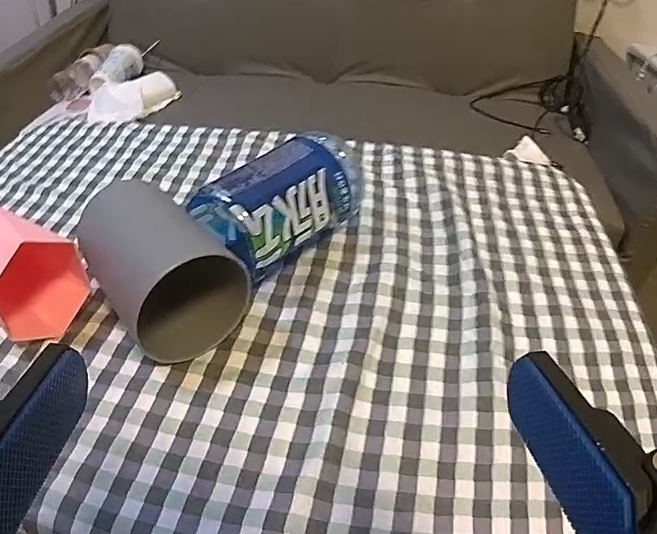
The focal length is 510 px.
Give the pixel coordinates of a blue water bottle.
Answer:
[280,212]

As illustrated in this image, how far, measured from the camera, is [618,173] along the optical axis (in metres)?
0.829

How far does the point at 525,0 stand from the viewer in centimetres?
97.1

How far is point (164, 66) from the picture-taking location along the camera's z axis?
3.701ft

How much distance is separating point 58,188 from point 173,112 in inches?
24.53

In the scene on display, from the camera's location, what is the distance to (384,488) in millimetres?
223

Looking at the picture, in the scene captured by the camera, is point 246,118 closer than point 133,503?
No

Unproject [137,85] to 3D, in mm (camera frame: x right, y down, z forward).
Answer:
(-395, -369, 946)

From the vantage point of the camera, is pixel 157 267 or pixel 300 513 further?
pixel 157 267

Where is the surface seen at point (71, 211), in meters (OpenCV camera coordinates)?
(-0.206, -0.041, 0.370)

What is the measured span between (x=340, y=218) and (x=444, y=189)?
0.374ft

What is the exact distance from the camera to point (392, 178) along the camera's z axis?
424 millimetres

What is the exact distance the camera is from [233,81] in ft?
3.571

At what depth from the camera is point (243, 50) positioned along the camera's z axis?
3.632 feet

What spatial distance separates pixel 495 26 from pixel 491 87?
0.144 m

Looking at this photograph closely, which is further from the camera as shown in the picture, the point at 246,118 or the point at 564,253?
the point at 246,118

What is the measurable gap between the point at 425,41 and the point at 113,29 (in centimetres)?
78.6

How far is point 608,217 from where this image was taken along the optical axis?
778mm
